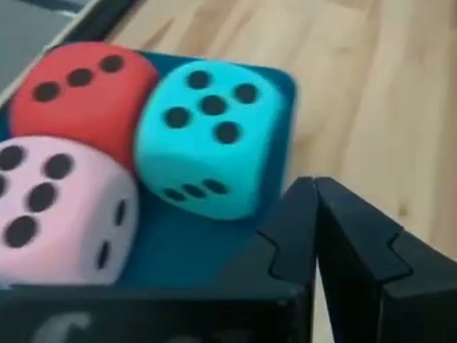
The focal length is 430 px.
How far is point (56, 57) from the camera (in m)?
0.285
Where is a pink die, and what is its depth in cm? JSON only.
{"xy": [35, 222], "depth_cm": 21.6}
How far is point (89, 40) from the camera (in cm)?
39.6
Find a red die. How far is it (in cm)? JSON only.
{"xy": [80, 99], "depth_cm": 26.3}
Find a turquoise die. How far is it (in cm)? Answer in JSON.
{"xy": [213, 109], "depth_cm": 26.5}
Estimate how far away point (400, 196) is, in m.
0.328
